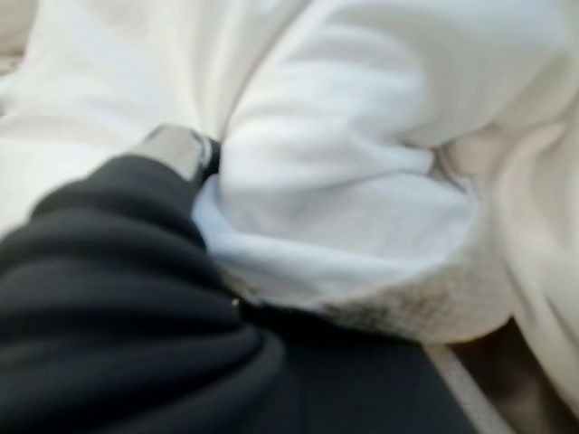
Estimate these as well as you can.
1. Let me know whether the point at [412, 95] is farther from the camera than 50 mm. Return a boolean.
true
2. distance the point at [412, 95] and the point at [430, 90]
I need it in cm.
0.6 cm
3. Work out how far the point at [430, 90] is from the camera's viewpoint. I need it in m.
0.089 m
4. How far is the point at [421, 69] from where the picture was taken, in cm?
8.7 cm
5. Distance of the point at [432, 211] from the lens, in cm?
8.4 cm
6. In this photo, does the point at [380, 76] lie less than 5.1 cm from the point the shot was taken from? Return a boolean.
false
